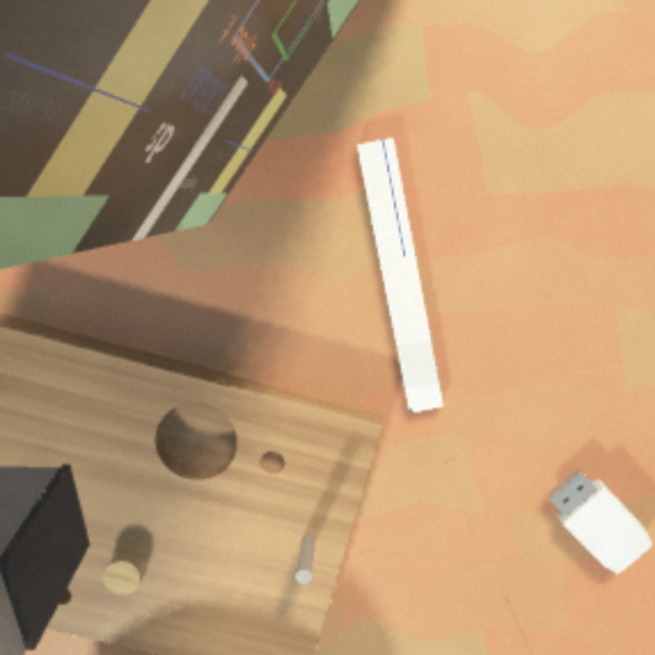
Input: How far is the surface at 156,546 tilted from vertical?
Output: 90°
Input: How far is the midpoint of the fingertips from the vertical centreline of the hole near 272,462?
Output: 4 cm
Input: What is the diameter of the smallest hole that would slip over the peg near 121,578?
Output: 1 cm
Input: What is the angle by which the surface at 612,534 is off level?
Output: 0°
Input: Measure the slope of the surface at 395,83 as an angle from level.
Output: 0°
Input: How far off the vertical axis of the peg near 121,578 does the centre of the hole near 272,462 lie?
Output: 6 cm
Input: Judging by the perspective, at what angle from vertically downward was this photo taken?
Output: 12°
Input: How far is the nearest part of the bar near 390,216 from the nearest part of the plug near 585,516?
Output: 5 cm
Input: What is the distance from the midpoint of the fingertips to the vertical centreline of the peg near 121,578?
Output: 10 cm
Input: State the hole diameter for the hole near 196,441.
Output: 3 cm
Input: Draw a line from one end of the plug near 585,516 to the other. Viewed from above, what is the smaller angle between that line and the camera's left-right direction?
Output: 46°
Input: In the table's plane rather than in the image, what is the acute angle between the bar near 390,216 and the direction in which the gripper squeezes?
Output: 78°
